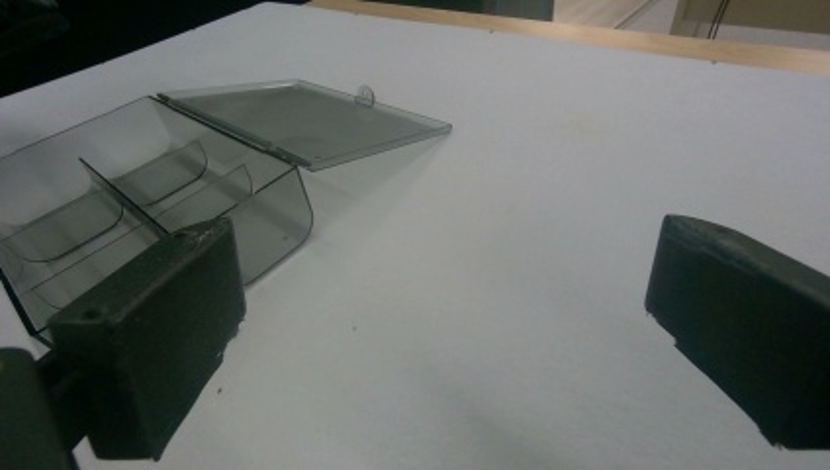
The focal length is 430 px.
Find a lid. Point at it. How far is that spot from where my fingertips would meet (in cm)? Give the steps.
Where the fingertips would meet: at (447, 267), depth ≈ 11.2 cm
Lid: at (318, 126), depth ≈ 32.9 cm
Forward = object depth - fingertip depth = 32.9 - 11.2 = 21.7 cm
Right of the fingertips ≈ -8.3 cm
Down from the fingertips ≈ -9.3 cm
Distance = √(forward² + right² + down²) = √(21.7² + (-8.3)² + (-9.3)²) = 25.0 cm
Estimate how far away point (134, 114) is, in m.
0.299
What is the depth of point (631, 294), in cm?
18.7
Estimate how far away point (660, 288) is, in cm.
8.4
